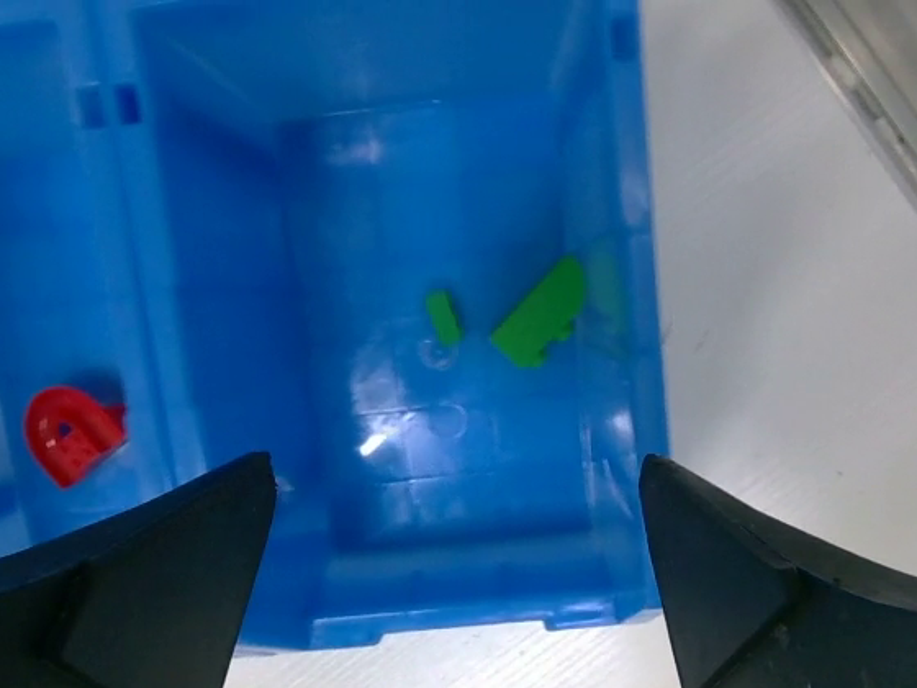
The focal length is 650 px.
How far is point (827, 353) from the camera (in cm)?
29.6
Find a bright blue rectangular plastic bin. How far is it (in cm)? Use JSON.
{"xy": [212, 200], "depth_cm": 21.6}
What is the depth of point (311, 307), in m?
0.296
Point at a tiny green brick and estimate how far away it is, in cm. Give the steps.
Position in the image: (441, 310)
Edges: (434, 291), (453, 344)
Size in pixels = √((453 - 434)² + (344 - 291)²) = 56 px
Physical size ≈ 2.5 cm
Depth = focal length × physical size / size in pixels = 650 × 2.5 / 56 = 29.0 cm
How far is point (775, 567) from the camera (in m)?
0.084
